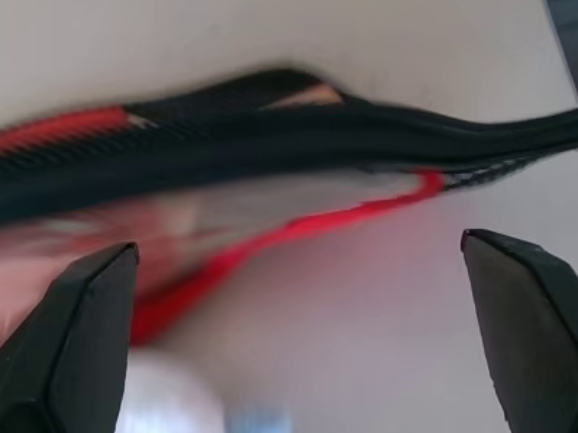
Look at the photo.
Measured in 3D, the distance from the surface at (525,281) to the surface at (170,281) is 18.6 cm.
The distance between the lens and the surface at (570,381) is 8.6 cm.
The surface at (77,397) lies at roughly 8.8 cm from the camera.
